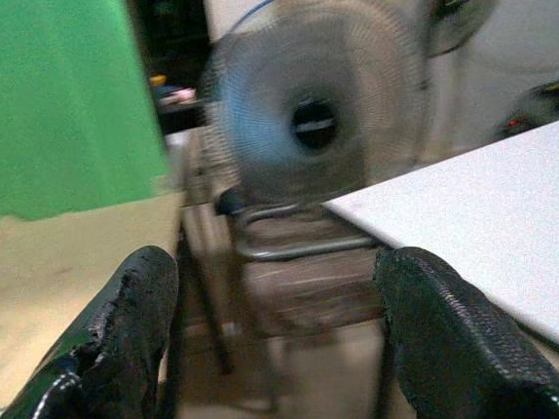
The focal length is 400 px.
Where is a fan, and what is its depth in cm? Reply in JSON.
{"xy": [286, 143], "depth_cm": 82.0}
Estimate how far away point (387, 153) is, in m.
0.85
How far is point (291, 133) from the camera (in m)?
0.81
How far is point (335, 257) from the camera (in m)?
0.81
